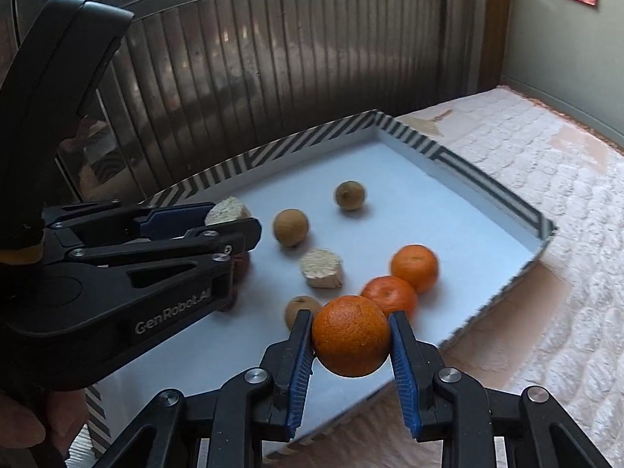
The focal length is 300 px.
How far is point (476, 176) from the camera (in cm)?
22.6
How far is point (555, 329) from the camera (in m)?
0.160
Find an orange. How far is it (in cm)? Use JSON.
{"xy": [349, 329], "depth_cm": 10.1}
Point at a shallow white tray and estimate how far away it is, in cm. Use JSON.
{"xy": [427, 195], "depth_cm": 25.2}
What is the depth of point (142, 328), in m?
0.067
